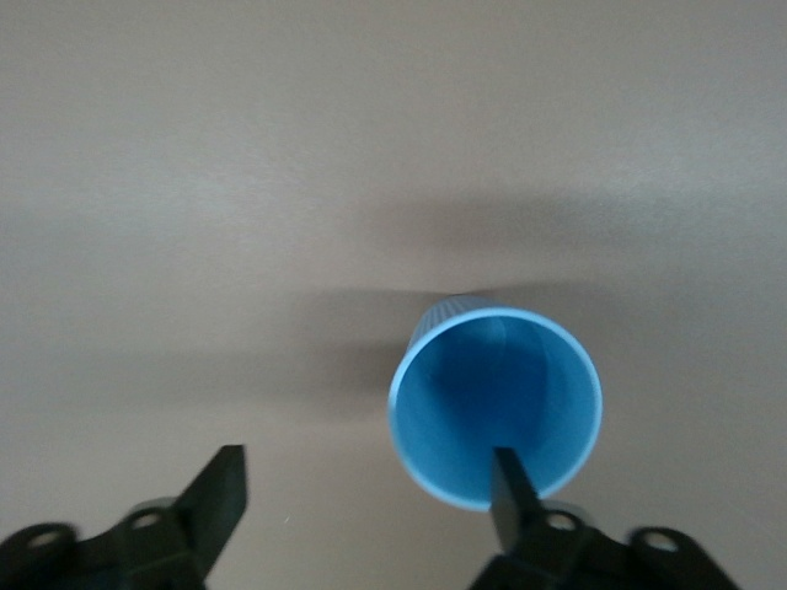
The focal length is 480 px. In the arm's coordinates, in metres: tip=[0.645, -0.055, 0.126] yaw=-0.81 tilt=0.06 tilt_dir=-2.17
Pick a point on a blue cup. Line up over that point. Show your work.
Blue cup: at (496, 406)
Where the gripper would land: (377, 378)
Gap right in the picture ≈ 0.062 m
Gap up in the picture ≈ -0.007 m
Picture right, in the arm's axes = (cos(yaw), sin(yaw)) = (cos(-0.81), sin(-0.81)) = (0.689, -0.724)
Picture up, in the arm's axes = (-sin(yaw), cos(yaw)) = (0.724, 0.689)
Move = gap right * picture right + gap up * picture up = 0.062 * (0.689, -0.724) + (-0.007) * (0.724, 0.689) = (0.038, -0.050) m
Target = tip + move = (0.645, -0.055) + (0.038, -0.050) = (0.683, -0.105) m
Distance to move = sqrt(0.038^2 + (-0.050)^2) = 0.063 m
Lined up before moving (within 0.02 m)? 0.063 >= 0.02, so no
